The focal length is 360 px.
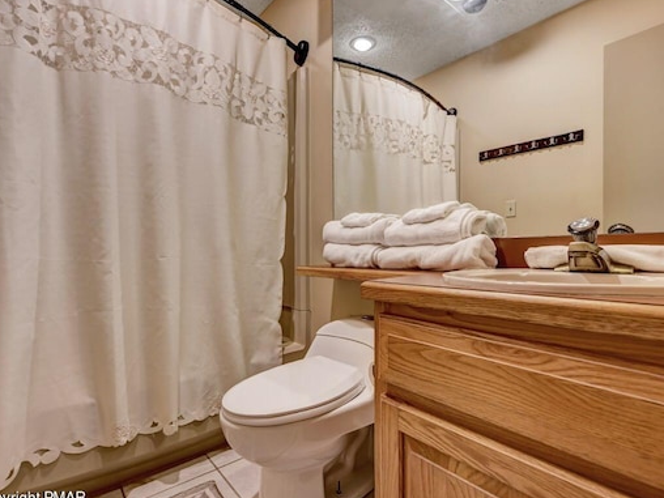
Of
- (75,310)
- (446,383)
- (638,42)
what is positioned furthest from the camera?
(75,310)

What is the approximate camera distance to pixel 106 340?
119 cm

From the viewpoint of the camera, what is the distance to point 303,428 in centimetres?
93

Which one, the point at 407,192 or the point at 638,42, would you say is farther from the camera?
the point at 407,192

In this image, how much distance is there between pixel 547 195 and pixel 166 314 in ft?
4.29

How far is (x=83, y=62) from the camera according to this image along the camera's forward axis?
3.79ft

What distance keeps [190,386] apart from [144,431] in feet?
0.65

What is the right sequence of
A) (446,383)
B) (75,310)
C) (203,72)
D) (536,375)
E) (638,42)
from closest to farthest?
(536,375) < (446,383) < (638,42) < (75,310) < (203,72)

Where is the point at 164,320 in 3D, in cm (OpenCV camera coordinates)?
(-60, 26, 131)

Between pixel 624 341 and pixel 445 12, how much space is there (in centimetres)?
125

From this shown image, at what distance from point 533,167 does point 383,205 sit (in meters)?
0.60

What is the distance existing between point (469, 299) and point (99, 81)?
131cm

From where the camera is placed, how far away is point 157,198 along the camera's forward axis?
1289 mm

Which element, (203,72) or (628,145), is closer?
(628,145)

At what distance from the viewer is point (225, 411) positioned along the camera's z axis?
0.98m

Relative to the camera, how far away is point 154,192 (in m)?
1.29

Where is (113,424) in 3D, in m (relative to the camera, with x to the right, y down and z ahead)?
(-0.72, 0.58, 1.21)

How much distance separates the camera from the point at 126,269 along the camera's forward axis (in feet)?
4.11

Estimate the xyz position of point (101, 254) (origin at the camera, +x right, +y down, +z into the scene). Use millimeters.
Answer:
(-747, 16, 1182)

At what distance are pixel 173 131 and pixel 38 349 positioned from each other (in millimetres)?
828

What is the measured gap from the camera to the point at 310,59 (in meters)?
1.70

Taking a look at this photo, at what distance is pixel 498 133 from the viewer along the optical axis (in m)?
1.12

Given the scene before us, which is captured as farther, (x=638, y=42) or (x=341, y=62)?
(x=341, y=62)
